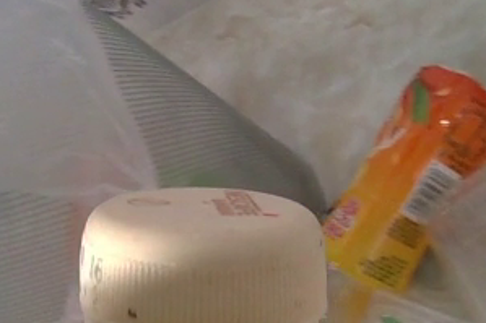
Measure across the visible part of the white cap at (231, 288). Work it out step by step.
Real span ≈ 3.0 cm
Endpoints: (82, 288), (325, 288)
Span in the image = 325 - 82 = 243 px
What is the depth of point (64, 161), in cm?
25.4
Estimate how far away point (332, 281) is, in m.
0.355
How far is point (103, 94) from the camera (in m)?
0.280
